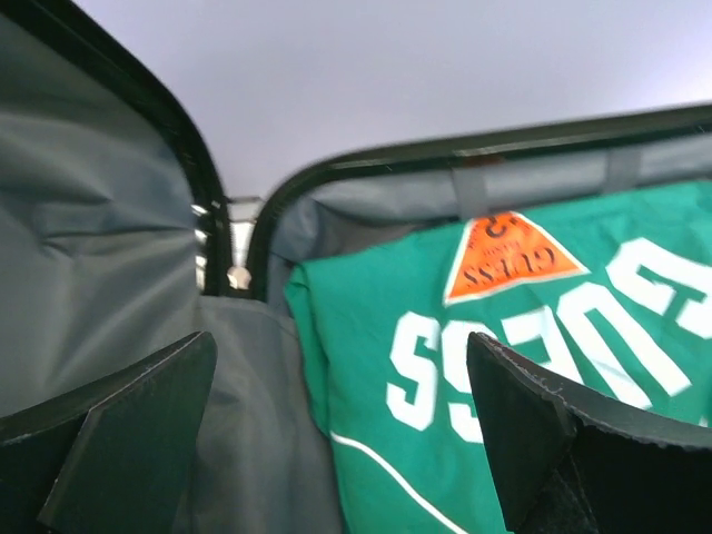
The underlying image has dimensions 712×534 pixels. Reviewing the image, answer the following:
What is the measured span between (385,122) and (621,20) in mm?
180

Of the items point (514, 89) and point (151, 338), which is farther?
point (514, 89)

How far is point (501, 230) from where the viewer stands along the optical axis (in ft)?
1.070

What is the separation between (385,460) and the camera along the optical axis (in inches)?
11.28

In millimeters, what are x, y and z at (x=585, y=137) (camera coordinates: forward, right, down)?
(305, 158, -95)

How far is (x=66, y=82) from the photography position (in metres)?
0.210

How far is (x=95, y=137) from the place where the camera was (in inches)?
9.43

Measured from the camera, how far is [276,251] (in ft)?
1.060

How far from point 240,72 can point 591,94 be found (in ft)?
0.897

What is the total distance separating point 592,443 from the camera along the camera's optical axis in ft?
0.230

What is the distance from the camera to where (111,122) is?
9.40 inches

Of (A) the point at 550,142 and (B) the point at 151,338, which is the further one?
(A) the point at 550,142

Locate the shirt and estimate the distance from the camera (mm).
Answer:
(534,335), 290 mm

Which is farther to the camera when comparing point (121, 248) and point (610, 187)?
point (610, 187)

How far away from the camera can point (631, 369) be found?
258mm

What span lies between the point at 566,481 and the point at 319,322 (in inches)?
10.36

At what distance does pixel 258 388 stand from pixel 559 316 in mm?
201

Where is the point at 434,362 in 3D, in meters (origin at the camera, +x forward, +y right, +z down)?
(0.307, 0.050, 0.065)
